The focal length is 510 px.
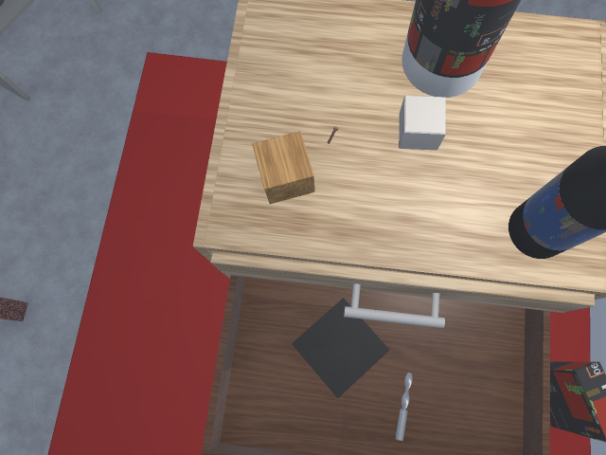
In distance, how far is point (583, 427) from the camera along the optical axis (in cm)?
64.8

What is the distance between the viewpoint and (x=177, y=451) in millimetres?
799

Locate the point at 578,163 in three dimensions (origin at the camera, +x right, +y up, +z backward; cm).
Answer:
(20.4, 4.8, -36.8)

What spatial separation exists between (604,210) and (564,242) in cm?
7.7

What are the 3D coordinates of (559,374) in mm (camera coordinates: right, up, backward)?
(346, -199, -670)

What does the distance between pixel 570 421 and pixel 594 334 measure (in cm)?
86.2

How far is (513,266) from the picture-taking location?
19.29 inches

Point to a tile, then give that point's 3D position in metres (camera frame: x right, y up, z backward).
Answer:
(340, 348), at (0.048, -0.152, -0.641)

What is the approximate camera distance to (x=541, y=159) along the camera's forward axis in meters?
0.517

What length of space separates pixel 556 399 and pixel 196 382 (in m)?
0.542

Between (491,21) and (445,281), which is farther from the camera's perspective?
(445,281)

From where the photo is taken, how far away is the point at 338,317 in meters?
0.651

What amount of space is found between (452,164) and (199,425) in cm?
56.8

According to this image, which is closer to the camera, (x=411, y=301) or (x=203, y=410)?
(x=411, y=301)

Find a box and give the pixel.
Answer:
(585, 401)

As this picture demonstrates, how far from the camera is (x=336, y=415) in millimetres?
624

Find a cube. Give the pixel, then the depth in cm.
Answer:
(421,122), 48.9 cm

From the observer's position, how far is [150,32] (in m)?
1.816

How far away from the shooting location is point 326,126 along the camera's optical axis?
1.760ft

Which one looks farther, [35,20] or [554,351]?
[35,20]
